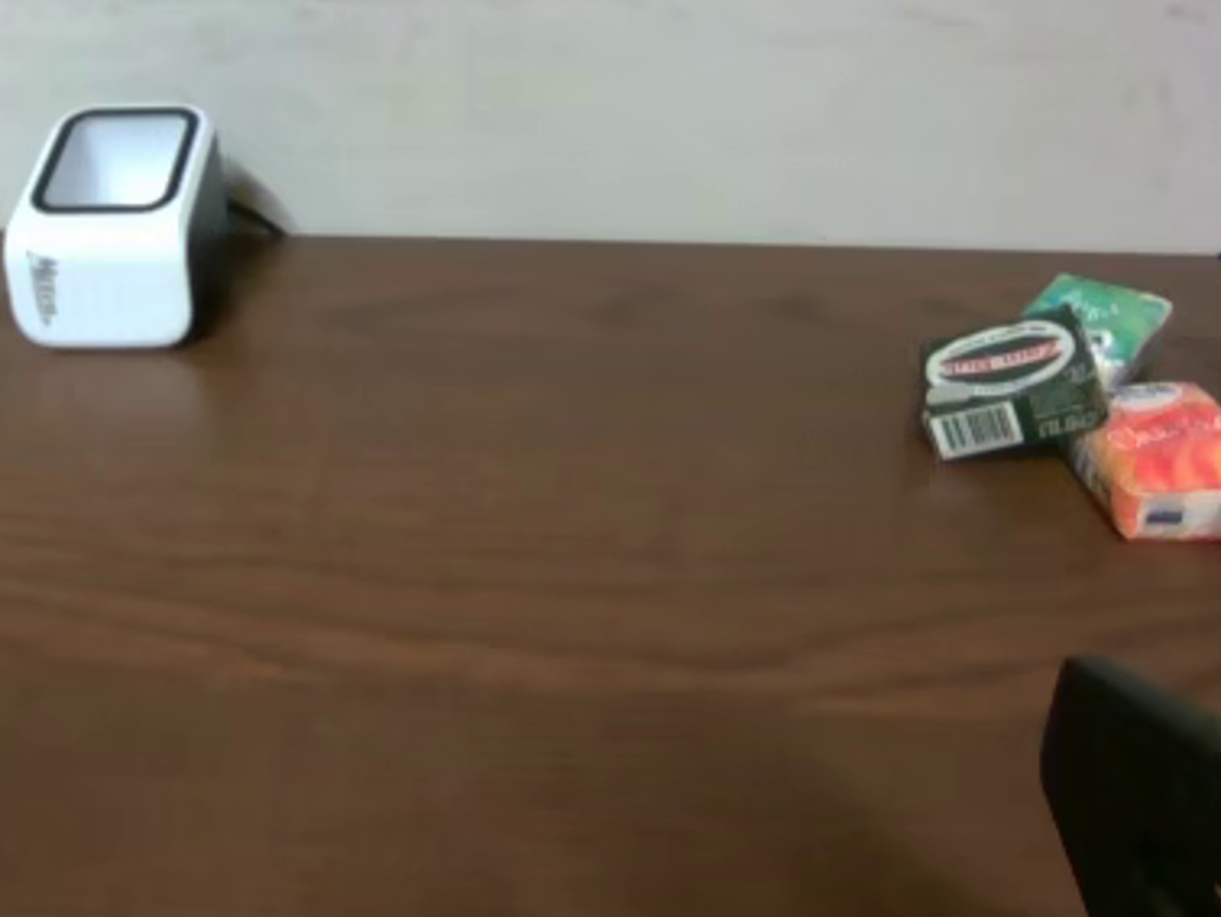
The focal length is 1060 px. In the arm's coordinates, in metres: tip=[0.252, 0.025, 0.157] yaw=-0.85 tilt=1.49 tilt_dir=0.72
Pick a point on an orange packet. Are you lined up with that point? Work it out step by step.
Orange packet: at (1177, 468)
Going straight down, the gripper lands: below the picture
Gap right in the picture ≈ 0.243 m
Gap up in the picture ≈ 0.245 m
Picture right, in the arm's axes = (cos(yaw), sin(yaw)) = (cos(-0.85), sin(-0.85)) = (0.660, -0.751)
Picture up, in the arm's axes = (-sin(yaw), cos(yaw)) = (0.751, 0.660)
Move = gap right × picture right + gap up × picture up = 0.243 × (0.660, -0.751) + 0.245 × (0.751, 0.660) = (0.344, -0.021) m
New position = tip + move = (0.252, 0.025) + (0.344, -0.021) = (0.596, 0.004) m
Distance to move = √(0.344² + (-0.021)²) = 0.345 m
Lined up (within 0.02 m)? 0.345 ≥ 0.02, so no
